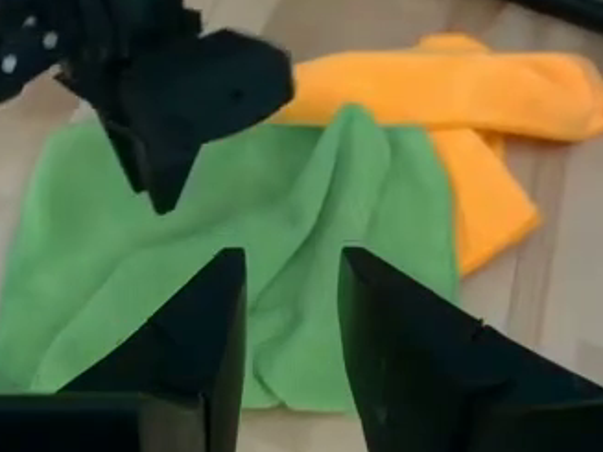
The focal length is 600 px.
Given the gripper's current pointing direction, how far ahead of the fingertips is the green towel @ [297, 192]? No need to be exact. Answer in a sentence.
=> In the gripper's forward direction, the gap from the tips to the green towel @ [297, 192] measures 27 centimetres.
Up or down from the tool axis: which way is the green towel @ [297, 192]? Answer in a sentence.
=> For pointing at the green towel @ [297, 192], the required vertical shift in the gripper's frame is down.
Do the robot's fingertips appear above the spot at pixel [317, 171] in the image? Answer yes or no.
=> No.
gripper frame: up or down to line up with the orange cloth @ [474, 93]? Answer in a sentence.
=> To aim directly at the orange cloth @ [474, 93], the end effector must shift, in its own frame, down.
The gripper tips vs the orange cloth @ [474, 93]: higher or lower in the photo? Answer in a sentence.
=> The gripper tips are lower in the photo.
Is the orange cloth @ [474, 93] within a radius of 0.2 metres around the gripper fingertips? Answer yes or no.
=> No
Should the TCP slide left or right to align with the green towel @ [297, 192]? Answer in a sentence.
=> From the hand's current position, the green towel @ [297, 192] is to the right.
